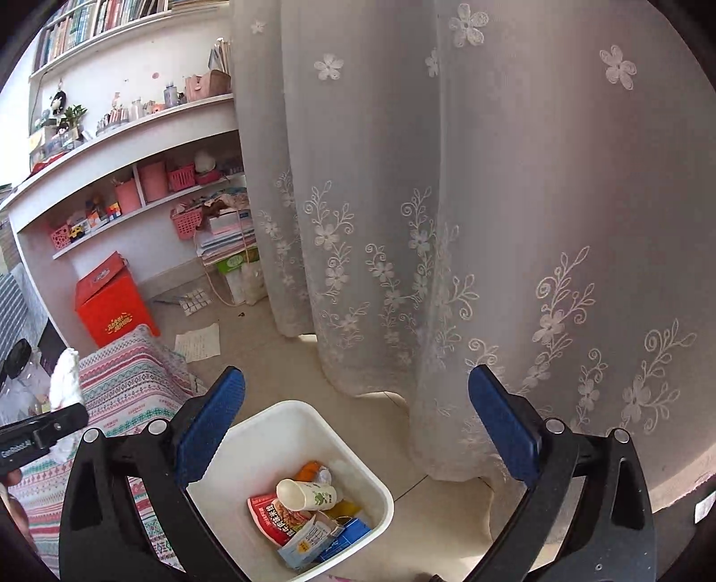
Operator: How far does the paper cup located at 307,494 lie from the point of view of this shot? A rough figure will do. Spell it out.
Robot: Thirty-three centimetres.
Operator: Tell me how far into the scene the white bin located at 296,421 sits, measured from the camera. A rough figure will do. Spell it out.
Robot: Thirty-six centimetres.
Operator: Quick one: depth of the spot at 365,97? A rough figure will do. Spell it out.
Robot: Twenty-eight centimetres.
